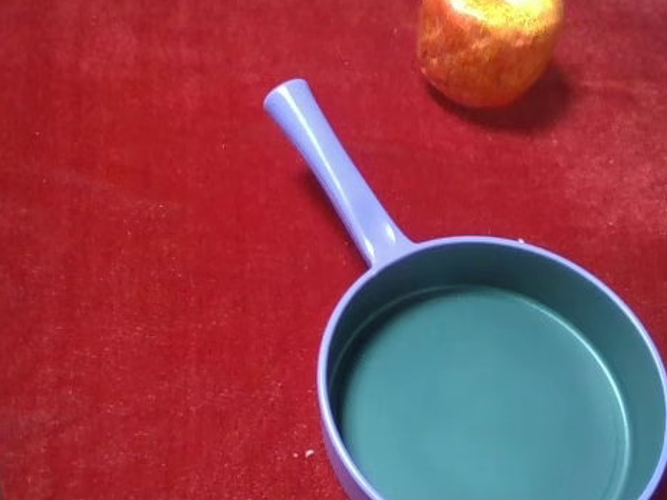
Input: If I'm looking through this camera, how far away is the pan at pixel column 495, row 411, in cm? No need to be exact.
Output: about 39 centimetres
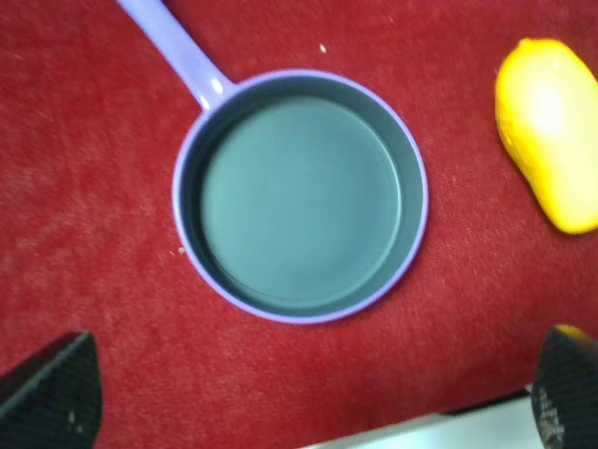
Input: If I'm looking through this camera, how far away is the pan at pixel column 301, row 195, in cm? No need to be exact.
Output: about 36 centimetres
